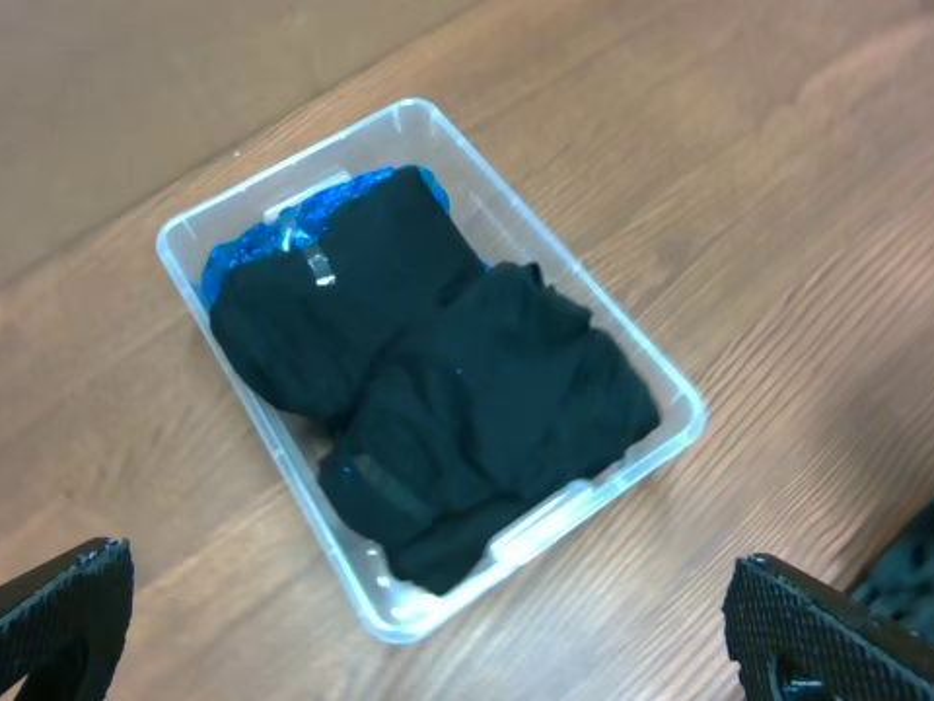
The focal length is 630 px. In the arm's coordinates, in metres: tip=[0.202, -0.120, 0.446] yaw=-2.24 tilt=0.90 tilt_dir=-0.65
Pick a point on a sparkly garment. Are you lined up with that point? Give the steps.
Sparkly garment: at (290, 234)
Where the gripper would land, going straight down: (449, 638)
Offset right in the image ≈ -0.124 m
Offset up in the image ≈ 0.291 m
Image right, in the arm's axes = (cos(yaw), sin(yaw)) = (cos(-2.24), sin(-2.24)) = (-0.620, -0.784)
Image up, in the arm's axes = (-sin(yaw), cos(yaw)) = (0.784, -0.620)
Move = offset right * image right + offset up * image up = -0.124 * (-0.620, -0.784) + 0.291 * (0.784, -0.620) = (0.305, -0.083) m
Goal = tip + move = (0.202, -0.120) + (0.305, -0.083) = (0.507, -0.203) m
Distance to move = sqrt(0.305^2 + (-0.083)^2) = 0.316 m
Lined up (within 0.02 m)? 0.316 >= 0.02, so no
